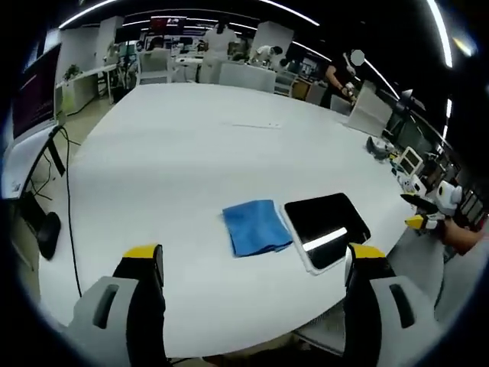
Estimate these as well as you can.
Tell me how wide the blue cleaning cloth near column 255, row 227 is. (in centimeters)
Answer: 9.6 cm
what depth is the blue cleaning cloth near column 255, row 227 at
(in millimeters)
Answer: 277 mm
